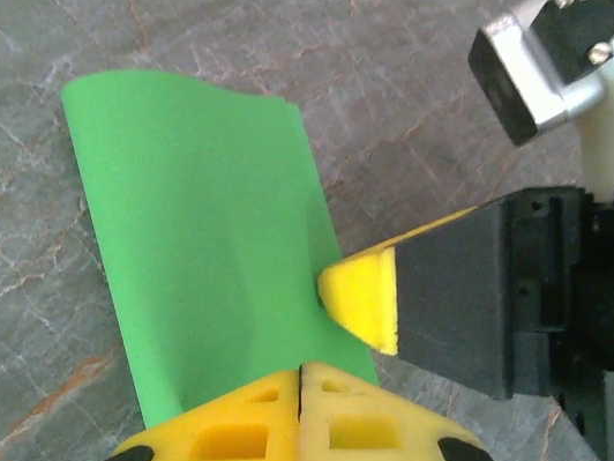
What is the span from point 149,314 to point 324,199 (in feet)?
0.28

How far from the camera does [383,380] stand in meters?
0.18

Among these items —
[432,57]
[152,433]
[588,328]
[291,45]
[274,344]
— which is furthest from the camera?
[432,57]

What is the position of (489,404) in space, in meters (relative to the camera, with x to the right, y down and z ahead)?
(0.082, 0.078, 0.204)

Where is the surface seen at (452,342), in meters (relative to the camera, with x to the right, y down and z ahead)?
(0.044, 0.034, 0.137)

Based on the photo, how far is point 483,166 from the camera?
23.9 centimetres

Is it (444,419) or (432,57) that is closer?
(444,419)

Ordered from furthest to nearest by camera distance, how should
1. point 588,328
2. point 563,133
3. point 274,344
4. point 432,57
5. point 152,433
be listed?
point 563,133
point 432,57
point 274,344
point 588,328
point 152,433

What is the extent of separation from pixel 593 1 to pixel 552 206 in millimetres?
59

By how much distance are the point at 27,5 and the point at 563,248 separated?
0.19 meters

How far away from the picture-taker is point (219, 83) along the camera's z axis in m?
0.17

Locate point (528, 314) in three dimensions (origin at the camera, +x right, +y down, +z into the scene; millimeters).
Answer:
(66, 25, 137)

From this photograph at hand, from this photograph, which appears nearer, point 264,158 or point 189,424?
point 189,424

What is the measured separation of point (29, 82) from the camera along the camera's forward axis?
14.3 cm

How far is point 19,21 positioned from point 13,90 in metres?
0.03

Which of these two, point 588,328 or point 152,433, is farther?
point 588,328

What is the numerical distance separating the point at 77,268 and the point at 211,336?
0.151 ft

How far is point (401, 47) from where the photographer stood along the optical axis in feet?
0.76

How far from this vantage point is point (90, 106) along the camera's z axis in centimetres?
13.4

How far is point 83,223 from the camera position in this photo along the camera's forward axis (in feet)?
0.46

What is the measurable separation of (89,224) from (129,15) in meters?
0.08

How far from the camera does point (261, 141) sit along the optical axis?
0.17 metres

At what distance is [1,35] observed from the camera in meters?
0.14
